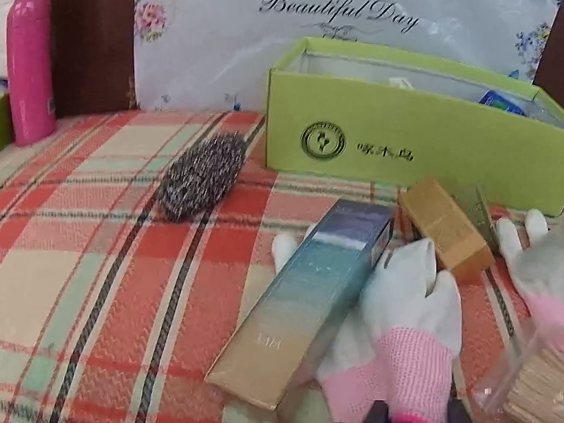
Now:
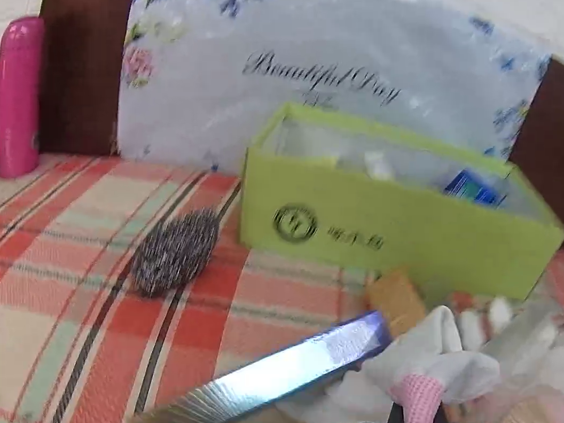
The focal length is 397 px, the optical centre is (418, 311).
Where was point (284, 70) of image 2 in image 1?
[300, 7]
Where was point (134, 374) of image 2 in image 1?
[161, 293]
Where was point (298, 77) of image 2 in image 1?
[315, 11]
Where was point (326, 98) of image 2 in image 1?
[344, 31]
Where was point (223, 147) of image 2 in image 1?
[244, 87]
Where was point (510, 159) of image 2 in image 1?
[535, 83]
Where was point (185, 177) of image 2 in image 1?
[207, 118]
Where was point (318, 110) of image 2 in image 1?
[337, 42]
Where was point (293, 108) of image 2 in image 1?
[312, 42]
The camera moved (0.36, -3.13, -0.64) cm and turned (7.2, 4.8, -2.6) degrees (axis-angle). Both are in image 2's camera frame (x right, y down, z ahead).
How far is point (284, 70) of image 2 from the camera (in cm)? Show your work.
In image 1: (300, 7)
Lens distortion: too large to triangulate
Depth ~ 34.8 cm
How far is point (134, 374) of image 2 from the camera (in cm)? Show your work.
In image 1: (161, 293)
Lens distortion: too large to triangulate
Depth ~ 19.0 cm
